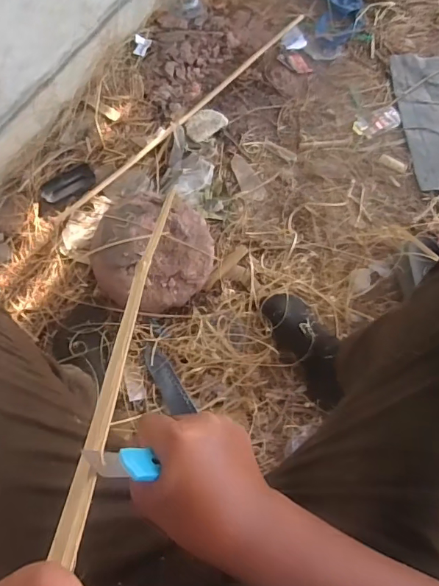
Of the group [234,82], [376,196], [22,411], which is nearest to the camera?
[22,411]

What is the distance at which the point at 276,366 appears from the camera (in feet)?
2.69

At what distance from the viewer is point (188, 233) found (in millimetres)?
805

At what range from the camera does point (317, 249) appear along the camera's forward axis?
904 mm

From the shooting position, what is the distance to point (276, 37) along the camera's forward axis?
1099mm

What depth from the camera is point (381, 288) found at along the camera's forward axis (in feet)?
2.81

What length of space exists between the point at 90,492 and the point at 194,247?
1.876 ft

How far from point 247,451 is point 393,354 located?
0.17 meters

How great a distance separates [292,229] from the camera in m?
0.93

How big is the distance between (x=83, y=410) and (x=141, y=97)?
0.70 metres

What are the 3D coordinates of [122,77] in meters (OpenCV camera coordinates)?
(-0.220, -0.488, 1.034)

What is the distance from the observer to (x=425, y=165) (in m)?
0.97

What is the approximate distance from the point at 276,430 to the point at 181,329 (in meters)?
0.24

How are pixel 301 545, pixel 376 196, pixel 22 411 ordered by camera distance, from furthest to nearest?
pixel 376 196, pixel 22 411, pixel 301 545

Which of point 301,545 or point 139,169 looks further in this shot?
point 139,169

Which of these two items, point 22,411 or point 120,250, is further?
point 120,250

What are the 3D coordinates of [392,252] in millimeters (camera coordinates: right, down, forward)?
(332, -78, 869)

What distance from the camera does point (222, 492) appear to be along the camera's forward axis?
30.5 centimetres

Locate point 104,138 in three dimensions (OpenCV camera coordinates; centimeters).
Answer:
(-24.7, -33.3, 98.4)

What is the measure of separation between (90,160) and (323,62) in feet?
1.97

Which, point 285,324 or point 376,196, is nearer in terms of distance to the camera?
point 285,324

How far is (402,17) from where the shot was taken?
1.12 meters

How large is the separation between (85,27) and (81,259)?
480 millimetres
